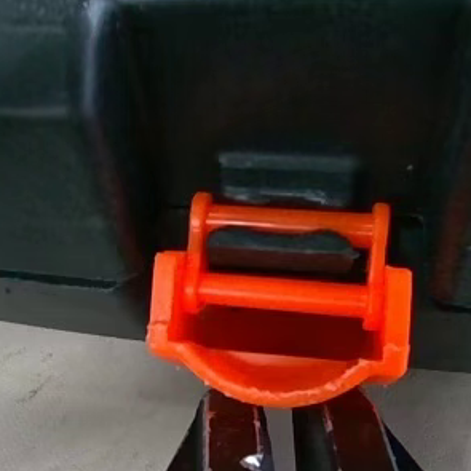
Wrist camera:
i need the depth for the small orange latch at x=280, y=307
6.8 cm
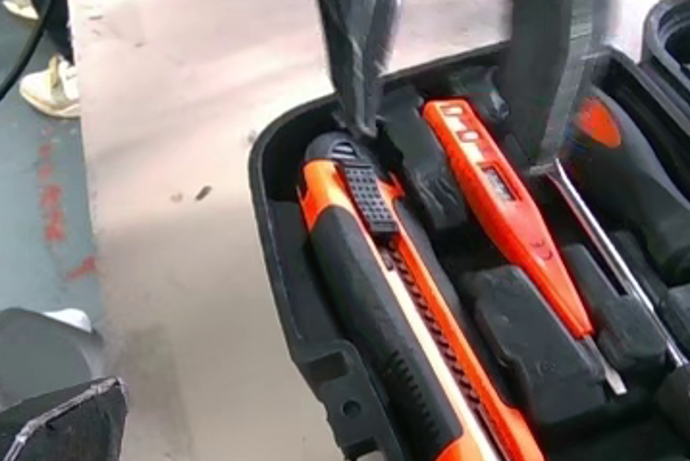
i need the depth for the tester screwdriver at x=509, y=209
23.4 cm
